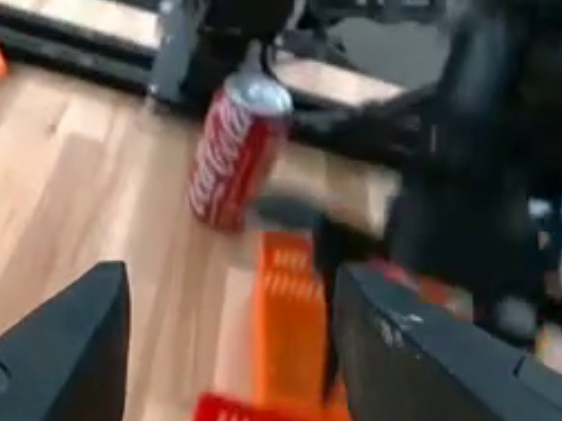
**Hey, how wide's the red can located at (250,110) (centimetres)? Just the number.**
6.1

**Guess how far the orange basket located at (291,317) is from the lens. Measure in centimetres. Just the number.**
56.7

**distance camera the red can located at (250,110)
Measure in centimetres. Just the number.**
55.6

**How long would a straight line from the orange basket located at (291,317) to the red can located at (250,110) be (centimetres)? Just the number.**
16.5

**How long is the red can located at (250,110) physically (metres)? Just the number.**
0.134

